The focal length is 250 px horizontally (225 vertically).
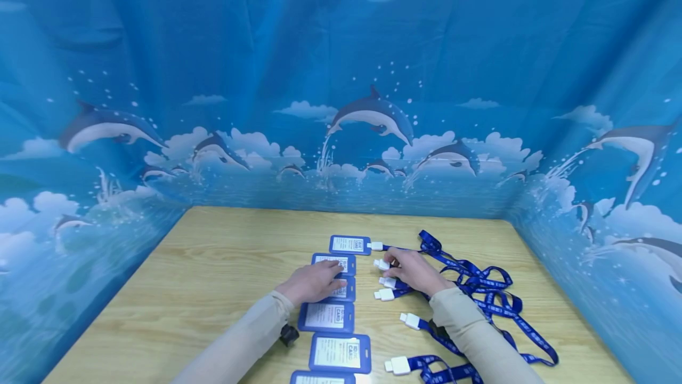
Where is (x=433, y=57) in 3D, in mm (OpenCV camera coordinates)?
(170, -276, 468)

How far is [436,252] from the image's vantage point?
671 mm

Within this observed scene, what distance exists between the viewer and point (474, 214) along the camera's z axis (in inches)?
30.63

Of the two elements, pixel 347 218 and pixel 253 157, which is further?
pixel 347 218

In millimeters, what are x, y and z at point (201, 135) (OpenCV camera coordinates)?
(-338, -151, 610)

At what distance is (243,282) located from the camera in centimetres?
57.2

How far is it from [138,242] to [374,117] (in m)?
0.666

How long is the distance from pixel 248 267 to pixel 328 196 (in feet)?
0.958

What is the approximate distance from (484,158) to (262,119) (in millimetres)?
536

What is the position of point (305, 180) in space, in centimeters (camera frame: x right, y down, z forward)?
(-10.0, -3.5, 69.3)

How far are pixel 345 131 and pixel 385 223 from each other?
0.344 m

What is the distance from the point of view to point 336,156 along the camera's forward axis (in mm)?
628

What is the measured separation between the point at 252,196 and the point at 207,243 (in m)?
0.185

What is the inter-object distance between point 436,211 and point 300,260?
0.432 meters

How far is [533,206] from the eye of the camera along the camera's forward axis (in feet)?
2.305

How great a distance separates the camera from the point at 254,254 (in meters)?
0.642

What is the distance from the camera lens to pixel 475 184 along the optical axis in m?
0.682

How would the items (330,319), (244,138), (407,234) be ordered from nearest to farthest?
(330,319) → (244,138) → (407,234)

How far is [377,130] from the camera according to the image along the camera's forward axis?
0.574m

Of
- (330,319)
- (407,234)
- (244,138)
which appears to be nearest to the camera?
(330,319)

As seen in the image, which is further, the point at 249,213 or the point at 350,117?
the point at 249,213

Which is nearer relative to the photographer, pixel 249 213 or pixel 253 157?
pixel 253 157

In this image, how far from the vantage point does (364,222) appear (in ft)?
2.492
